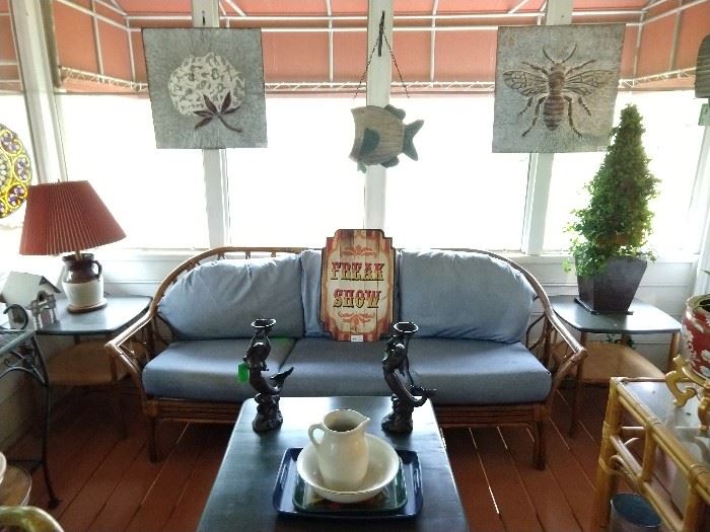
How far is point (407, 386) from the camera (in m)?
1.523
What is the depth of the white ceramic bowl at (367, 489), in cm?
126.3
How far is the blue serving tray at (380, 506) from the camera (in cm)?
123.3
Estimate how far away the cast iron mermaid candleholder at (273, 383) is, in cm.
155.6
